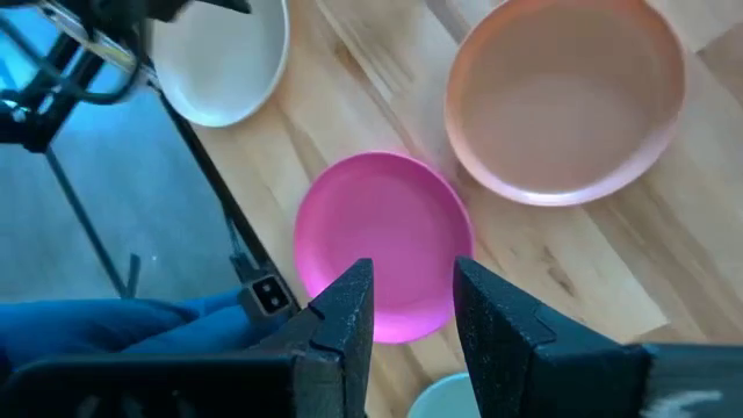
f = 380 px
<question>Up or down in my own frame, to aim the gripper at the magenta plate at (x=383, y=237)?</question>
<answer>down</answer>
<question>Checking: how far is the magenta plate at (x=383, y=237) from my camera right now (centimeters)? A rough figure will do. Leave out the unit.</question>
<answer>40</answer>
